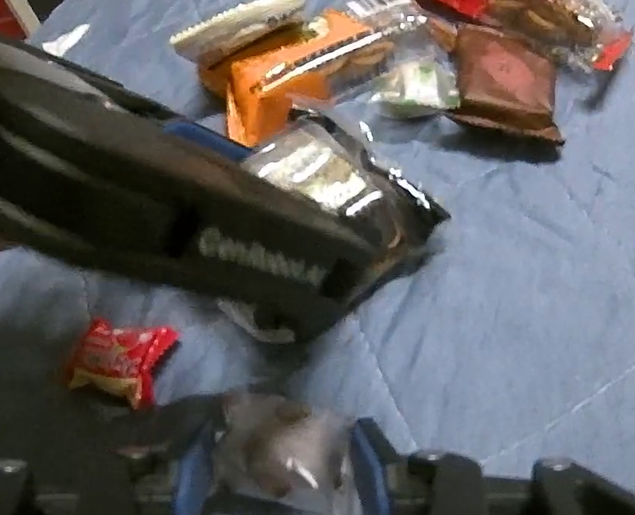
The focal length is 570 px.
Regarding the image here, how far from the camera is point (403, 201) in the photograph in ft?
0.629

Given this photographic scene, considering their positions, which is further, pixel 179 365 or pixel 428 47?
pixel 428 47

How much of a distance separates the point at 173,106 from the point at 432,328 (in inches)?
7.24

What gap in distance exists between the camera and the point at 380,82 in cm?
25.4

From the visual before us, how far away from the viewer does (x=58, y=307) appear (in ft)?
0.749

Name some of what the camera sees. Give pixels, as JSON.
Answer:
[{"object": "soft clear-wrapped sweet", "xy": [286, 449]}]

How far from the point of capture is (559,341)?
18.2cm

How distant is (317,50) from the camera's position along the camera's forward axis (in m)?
0.258

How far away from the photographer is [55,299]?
0.759ft

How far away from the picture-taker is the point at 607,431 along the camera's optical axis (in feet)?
0.522

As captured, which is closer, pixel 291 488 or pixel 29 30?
pixel 291 488

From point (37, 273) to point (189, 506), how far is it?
0.624 feet

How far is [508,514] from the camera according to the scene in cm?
8.7

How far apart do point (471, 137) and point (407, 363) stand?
11.1 cm

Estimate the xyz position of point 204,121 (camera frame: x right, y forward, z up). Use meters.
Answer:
(-0.057, 0.282, 0.070)

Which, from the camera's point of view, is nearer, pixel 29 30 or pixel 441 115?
pixel 441 115

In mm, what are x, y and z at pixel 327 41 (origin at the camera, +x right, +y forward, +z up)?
(5, 260, 103)

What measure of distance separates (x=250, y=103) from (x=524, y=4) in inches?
5.81
